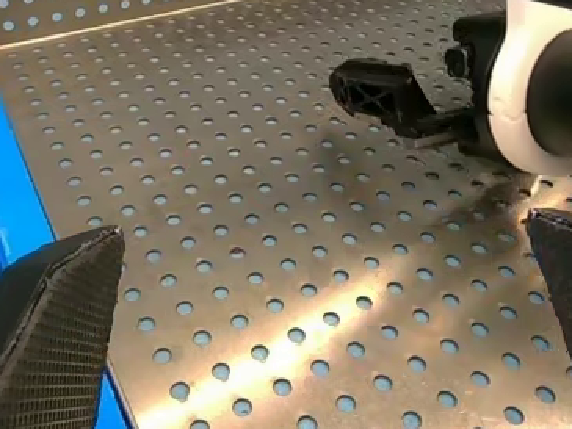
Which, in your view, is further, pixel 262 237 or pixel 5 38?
pixel 5 38

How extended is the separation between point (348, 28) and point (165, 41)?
5.43 inches

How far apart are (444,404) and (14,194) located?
0.18 metres

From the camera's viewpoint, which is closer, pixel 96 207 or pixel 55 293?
pixel 55 293

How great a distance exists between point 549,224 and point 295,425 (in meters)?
0.16

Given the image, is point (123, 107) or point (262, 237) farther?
point (123, 107)

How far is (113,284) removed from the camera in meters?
0.10

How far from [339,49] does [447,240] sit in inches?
7.48

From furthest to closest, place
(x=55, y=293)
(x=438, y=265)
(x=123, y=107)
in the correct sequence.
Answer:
1. (x=123, y=107)
2. (x=438, y=265)
3. (x=55, y=293)

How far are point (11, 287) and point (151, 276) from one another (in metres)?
0.21

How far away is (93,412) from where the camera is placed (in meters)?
0.09

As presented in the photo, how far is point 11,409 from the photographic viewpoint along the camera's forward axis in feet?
0.22

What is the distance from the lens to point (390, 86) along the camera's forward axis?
1.011 feet

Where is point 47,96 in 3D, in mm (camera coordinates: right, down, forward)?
(-146, -73, 375)

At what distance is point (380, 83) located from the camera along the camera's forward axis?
12.31 inches

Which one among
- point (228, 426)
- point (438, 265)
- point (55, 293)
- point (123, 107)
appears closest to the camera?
point (55, 293)

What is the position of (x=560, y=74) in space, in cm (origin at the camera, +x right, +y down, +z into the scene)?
(10.4, -5.3, 23.4)

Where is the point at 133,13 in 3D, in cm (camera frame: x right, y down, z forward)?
(-11.2, -15.0, 45.1)

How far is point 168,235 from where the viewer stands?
0.30m

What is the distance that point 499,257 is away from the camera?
30.4cm

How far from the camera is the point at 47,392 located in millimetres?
74

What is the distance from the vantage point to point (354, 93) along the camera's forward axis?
0.34m

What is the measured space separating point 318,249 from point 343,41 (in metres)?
0.21
